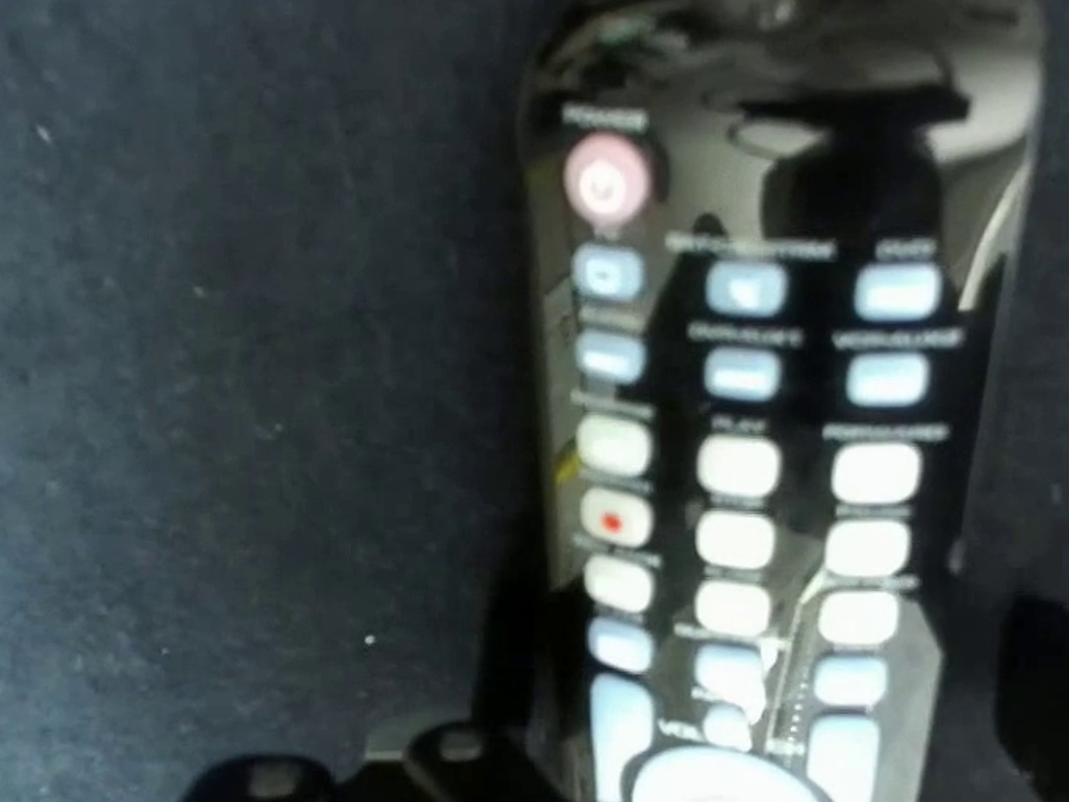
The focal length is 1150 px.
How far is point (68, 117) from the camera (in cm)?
12.9
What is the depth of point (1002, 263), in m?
0.11
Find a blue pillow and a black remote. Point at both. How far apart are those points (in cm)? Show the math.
Blue pillow: at (184, 334), depth ≈ 13.9 cm
Black remote: at (764, 459), depth ≈ 12.1 cm
Gap in the image plane ≈ 6.9 cm
Depth gap = 13.9 - 12.1 = 1.8 cm
Straight-line distance = √(gap in the image plane² + depth gap²) = √(6.9² + 1.8²) = 7.1 cm
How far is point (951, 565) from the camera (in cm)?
13.2
